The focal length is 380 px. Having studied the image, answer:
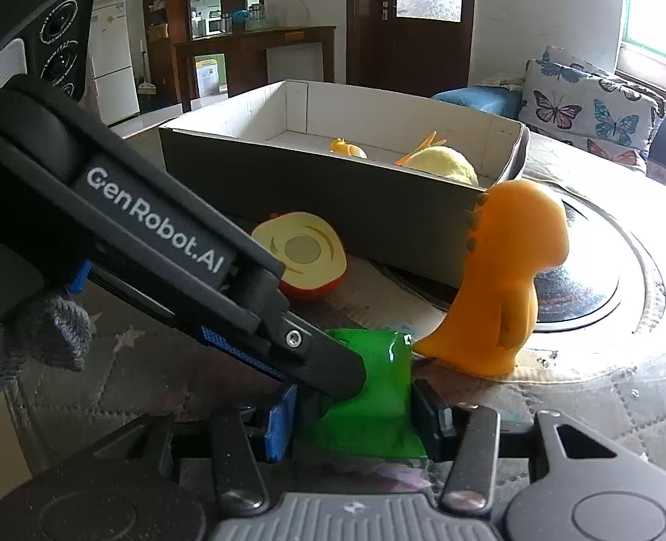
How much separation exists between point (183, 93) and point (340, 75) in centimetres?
112.7

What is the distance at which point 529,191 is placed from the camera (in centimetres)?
14.0

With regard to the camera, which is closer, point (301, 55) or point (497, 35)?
point (497, 35)

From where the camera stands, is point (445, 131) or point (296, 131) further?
point (296, 131)

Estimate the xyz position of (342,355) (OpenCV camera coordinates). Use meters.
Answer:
(0.003, 0.029, 0.125)

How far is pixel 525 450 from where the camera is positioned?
2.92 inches

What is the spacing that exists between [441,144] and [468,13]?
6.290ft

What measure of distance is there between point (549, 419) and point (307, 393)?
0.265ft

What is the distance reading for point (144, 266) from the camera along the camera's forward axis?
0.07 metres

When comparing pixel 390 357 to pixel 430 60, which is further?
pixel 430 60

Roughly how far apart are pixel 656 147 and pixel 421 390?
6.096 feet

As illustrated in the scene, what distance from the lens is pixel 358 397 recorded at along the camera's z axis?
123 mm

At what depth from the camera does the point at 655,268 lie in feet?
0.81

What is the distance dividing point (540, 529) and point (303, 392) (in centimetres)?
9.6

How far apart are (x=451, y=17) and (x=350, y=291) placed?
2498 mm

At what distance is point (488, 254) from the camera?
0.15m

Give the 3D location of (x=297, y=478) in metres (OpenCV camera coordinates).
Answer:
(-0.016, 0.086, 0.140)

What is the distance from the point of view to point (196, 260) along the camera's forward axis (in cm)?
7.7

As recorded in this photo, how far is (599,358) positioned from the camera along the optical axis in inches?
7.02

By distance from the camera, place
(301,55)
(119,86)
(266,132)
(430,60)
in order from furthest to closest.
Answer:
(119,86)
(301,55)
(430,60)
(266,132)

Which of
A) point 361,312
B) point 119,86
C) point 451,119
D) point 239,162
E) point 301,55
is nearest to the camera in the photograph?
point 361,312

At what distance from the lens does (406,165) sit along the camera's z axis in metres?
0.27

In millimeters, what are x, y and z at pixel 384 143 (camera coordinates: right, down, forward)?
(56, -140, 400)
